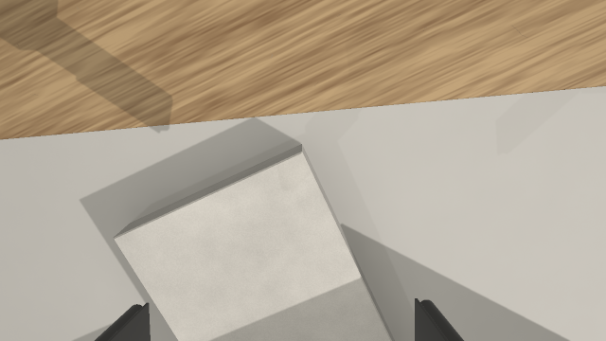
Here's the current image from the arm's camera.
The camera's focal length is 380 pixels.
Operator: For alignment with the box at <255, 260>, is a left correction of the hand required? (Y/N)
Robot: Y.
Operator: For alignment with the surface at <455, 186>, is a left correction of the hand required? (Y/N)
Robot: N.
Operator: For alignment with the surface at <535, 209>, is a left correction of the hand required? (Y/N)
Robot: N.
Operator: For alignment with the surface at <584, 285>, is a left correction of the hand required? (Y/N)
Robot: N.
Operator: Tell me whether the jaws would still fall short of the box at <255, 260> once pushed 3cm along their axis. (Y/N)
Robot: Y.
Operator: What distance separates the surface at <535, 209> from the camera?
Robot: The camera is 24.0cm from the surface at <535, 209>.
Operator: Along the line the hand is pointing, how far ahead of the fingertips does the surface at <455, 186> lie?
Robot: About 9.6cm along the axis.
